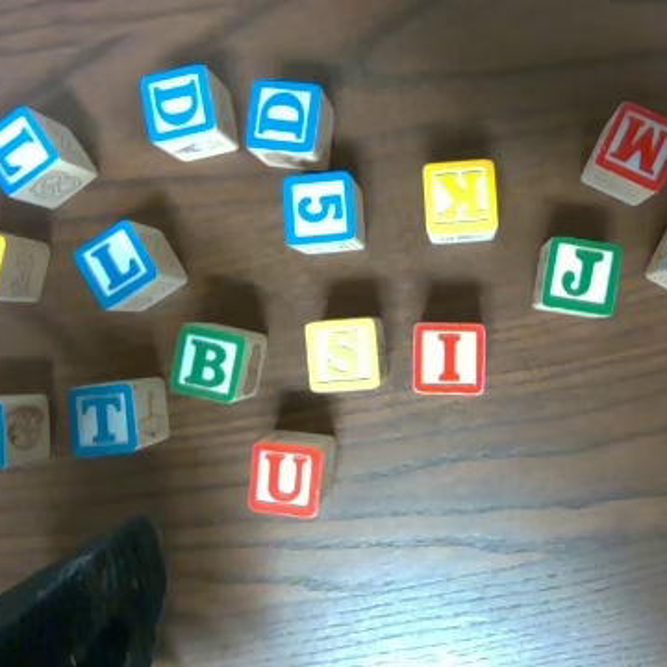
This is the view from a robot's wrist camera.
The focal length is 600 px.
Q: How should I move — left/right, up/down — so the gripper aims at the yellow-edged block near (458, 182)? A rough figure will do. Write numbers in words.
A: one centimetre to the right, two centimetres up
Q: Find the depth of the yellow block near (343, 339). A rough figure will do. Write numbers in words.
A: twenty-six centimetres
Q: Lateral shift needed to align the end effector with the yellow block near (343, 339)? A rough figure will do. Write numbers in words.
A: four centimetres to the left
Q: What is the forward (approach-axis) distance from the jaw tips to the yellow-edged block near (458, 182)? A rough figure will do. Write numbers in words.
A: eighteen centimetres
